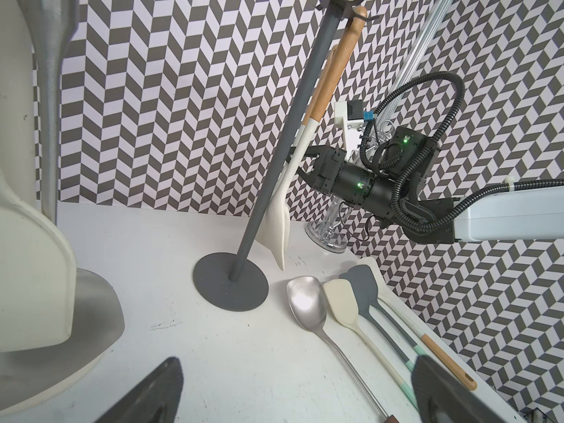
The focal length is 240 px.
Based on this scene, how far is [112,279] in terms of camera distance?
1.121 feet

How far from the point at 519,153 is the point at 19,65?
83.0 centimetres

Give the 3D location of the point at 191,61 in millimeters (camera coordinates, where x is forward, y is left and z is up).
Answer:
(440, 159, 246)

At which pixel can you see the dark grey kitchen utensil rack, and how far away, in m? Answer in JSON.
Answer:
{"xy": [279, 153], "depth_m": 0.347}

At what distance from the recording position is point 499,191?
29.3 centimetres

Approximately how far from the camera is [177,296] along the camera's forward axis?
361mm

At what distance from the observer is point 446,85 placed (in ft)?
2.253

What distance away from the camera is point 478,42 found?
2.098 ft

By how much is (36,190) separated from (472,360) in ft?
2.898

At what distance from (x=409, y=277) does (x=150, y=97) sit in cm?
78.5

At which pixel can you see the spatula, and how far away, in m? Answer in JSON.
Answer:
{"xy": [333, 69], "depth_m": 0.329}

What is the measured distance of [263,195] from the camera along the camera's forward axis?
37.0 cm

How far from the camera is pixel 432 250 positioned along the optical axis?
0.681m

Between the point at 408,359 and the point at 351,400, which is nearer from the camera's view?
the point at 351,400

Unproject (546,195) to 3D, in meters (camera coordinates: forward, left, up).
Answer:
(0.263, -0.299, 0.018)

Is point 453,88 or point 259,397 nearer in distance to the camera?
point 259,397

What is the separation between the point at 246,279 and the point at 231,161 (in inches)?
10.85

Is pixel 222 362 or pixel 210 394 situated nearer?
pixel 210 394

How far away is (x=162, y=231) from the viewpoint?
18.66 inches
